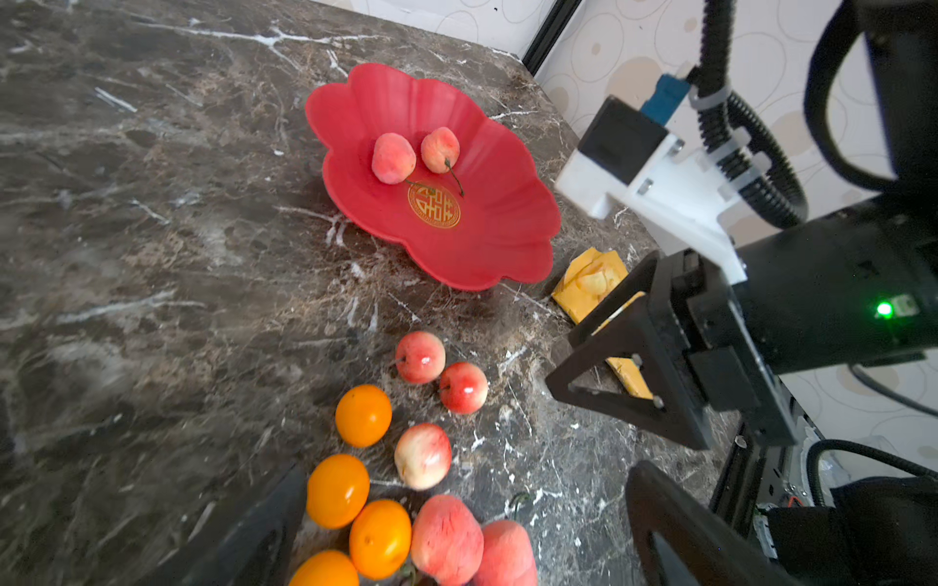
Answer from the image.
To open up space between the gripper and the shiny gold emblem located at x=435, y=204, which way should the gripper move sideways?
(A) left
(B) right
(B)
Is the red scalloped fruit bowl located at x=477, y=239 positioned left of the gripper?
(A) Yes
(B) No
(B)
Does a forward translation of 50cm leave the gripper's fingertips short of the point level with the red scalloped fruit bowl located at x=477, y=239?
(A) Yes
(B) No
(B)
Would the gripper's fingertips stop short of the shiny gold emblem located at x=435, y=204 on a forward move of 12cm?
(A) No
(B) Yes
(B)
